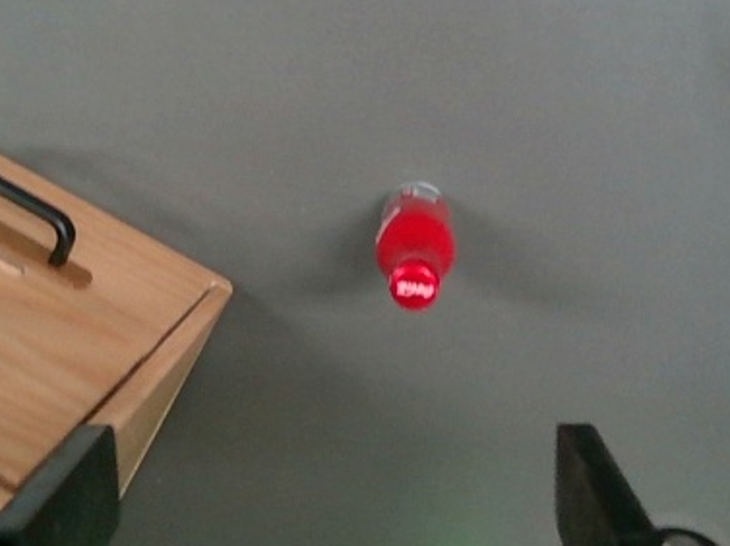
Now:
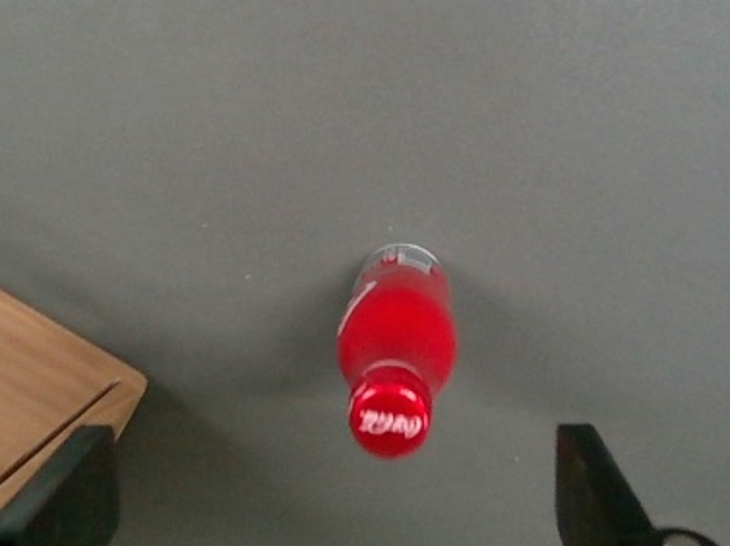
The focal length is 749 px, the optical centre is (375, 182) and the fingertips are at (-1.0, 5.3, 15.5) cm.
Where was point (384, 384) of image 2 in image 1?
[410, 266]
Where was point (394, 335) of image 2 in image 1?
[415, 240]
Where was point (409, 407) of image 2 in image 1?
[426, 279]
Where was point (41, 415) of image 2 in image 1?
[174, 303]
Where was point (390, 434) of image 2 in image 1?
[414, 296]
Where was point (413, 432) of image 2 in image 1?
[428, 294]
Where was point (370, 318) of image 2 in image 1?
[399, 229]
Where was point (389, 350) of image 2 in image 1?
[413, 248]
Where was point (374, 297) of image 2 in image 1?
[400, 217]
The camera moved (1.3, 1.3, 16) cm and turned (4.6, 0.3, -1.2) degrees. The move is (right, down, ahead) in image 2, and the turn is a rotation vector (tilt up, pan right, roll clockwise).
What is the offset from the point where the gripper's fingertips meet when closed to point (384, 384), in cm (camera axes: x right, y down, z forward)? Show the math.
Match in image 1: (410, 266)
Lens distortion: small
Corrected for the turn = (410, 266) rotated by (-4.6, -0.3, 1.2) degrees = (404, 328)
Disparity in y = 328 - 384 = -56 px
Pixels from centre = 328 - 182 = 146 px
Depth = (focal length * move down - pixels from centre * move ahead) / disparity = (749 * 1.3 - 146 * 16) / (-56) = (973.7 - 2336) / (-56) = -1362.3 / (-56) = 24.3 cm
Right of the camera = (x - centre x) * depth / focal length = (384 - 375) * 24.3 / 749 = 0.3 cm
Down from the camera = (y - centre y) * depth / focal length = (384 - 182) * 24.3 / 749 = 6.6 cm
From the fingertips = (right, down, depth) - fingertips = (0.3, 6.6, 24.3) - (-1.0, 5.3, 15.5) = (1.3, 1.3, 8.8) cm
If I closed now, would that point be between the fingertips? no
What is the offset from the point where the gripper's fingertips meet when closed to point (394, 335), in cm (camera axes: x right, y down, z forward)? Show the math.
Match in image 1: (415, 240)
Lens distortion: small
Corrected for the turn = (415, 240) rotated by (-4.6, -0.3, 1.2) degrees = (410, 302)
Disparity in y = 302 - 335 = -33 px
Pixels from centre = 302 - 182 = 120 px
Depth = (focal length * move down - pixels from centre * move ahead) / disparity = (749 * 1.3 - 120 * 16) / (-33) = (973.7 - 1920) / (-33) = -946.3 / (-33) = 28.7 cm
Right of the camera = (x - centre x) * depth / focal length = (394 - 375) * 28.7 / 749 = 0.7 cm
Down from the camera = (y - centre y) * depth / focal length = (335 - 182) * 28.7 / 749 = 5.9 cm
From the fingertips = (right, down, depth) - fingertips = (0.7, 5.9, 28.7) - (-1.0, 5.3, 15.5) = (1.7, 0.6, 13.2) cm
If I closed now, would that point be between the fingertips? no
